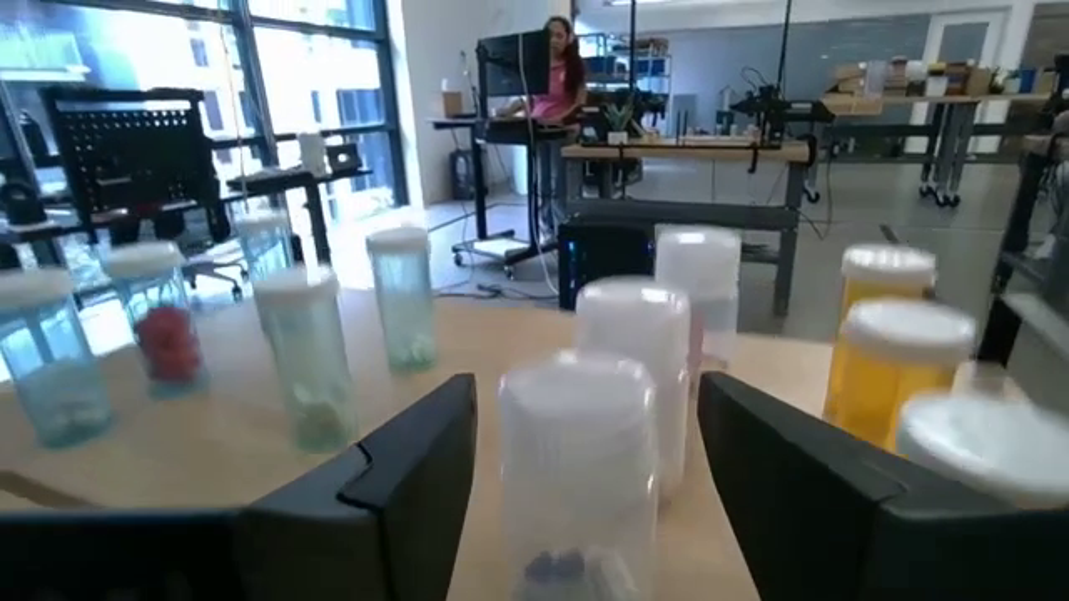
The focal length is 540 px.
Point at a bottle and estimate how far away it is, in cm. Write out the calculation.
Position in the image: (57, 381)
Endpoints: (23, 273), (75, 443)
Size in the image = √((75 - 23)² + (443 - 273)²) = 178 px
Actual size ≈ 6.4 cm
Distance = focal length × actual size / size in the image = 540 × 6.4 / 178 = 19.4 cm
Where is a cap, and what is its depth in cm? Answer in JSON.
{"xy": [907, 331], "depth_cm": 12.3}
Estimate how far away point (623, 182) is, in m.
3.397
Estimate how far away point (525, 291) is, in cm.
321.9
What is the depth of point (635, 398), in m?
0.102
